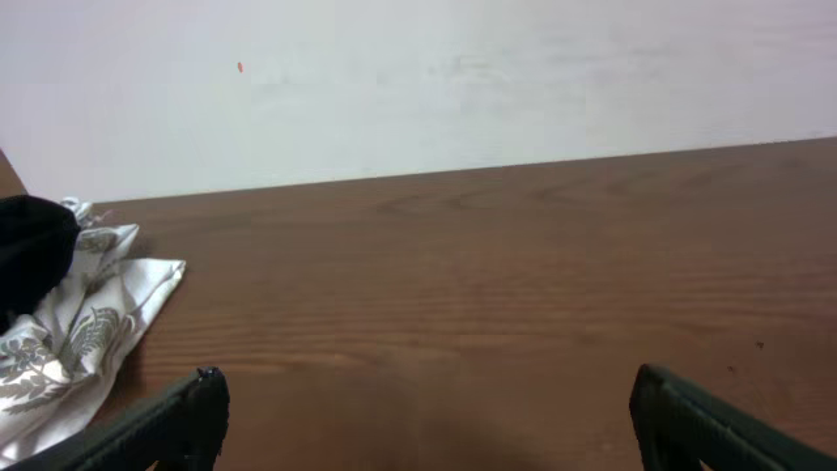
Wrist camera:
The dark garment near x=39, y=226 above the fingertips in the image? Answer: Yes.
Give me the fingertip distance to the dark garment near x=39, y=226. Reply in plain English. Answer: Straight-line range from the fingertips to the dark garment near x=39, y=226: 35.4 cm.
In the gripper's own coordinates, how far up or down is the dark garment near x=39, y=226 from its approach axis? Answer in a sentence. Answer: The gripper's vertical error to the dark garment near x=39, y=226, expressed in its own frame, is 5.7 cm down.
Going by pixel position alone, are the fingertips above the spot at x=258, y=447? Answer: Yes.
